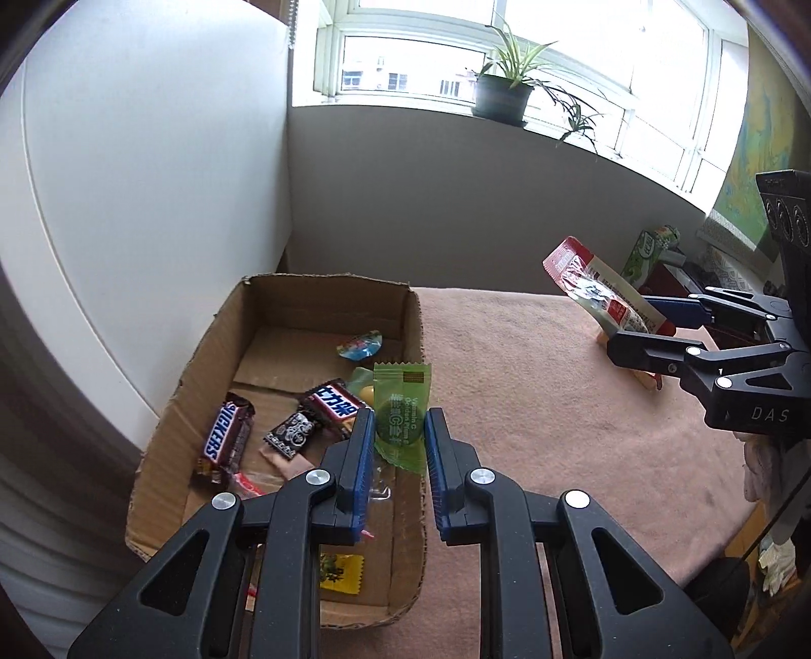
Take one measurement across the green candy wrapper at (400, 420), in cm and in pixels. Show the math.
Real span ~ 4.1 cm
Opposite edges: (399, 467), (402, 363)
Span in pixels = sqrt((402 - 399)**2 + (467 - 363)**2) = 104 px
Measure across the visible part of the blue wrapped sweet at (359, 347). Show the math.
Real span ~ 4.1 cm
Opposite edges: (340, 356), (382, 338)
Span in pixels = sqrt((382 - 340)**2 + (356 - 338)**2) = 46 px
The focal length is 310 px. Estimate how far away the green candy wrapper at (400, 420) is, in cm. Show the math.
Depth = focal length * real span / span in pixels = 310 * 4.1 / 104 = 12.2 cm
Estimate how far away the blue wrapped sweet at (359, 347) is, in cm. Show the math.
Depth = focal length * real span / span in pixels = 310 * 4.1 / 46 = 27.6 cm
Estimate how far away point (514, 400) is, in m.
0.278
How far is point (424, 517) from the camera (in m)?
0.142
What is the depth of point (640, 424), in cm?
26.3
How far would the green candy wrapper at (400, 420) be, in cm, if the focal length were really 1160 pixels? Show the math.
Depth = focal length * real span / span in pixels = 1160 * 4.1 / 104 = 45.7 cm
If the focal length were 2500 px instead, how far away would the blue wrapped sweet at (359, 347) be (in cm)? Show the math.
Depth = focal length * real span / span in pixels = 2500 * 4.1 / 46 = 222.8 cm
